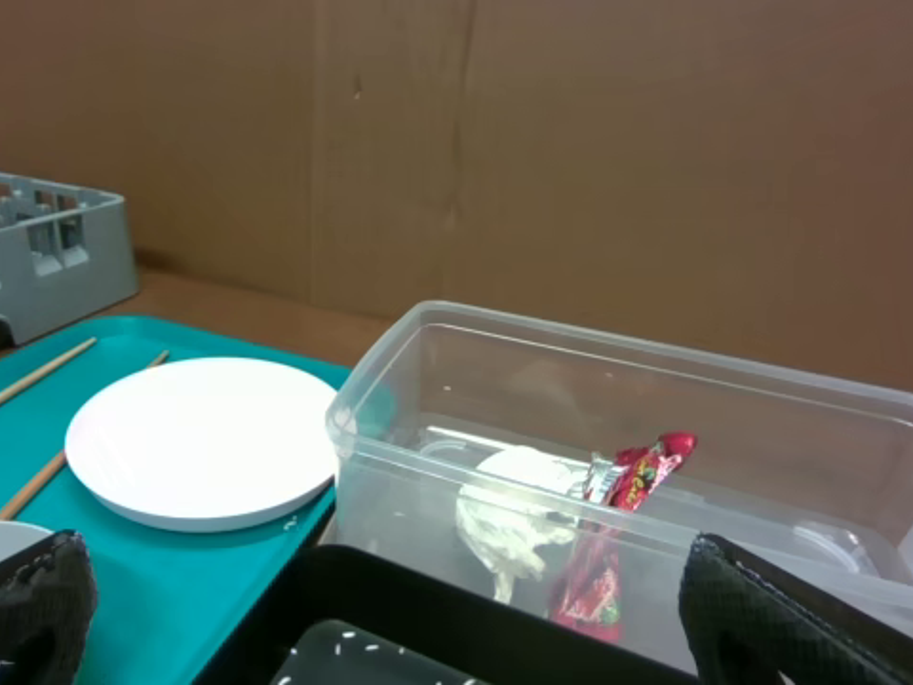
* **the teal plastic tray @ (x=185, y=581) distance from fingertips:** 26.2 cm
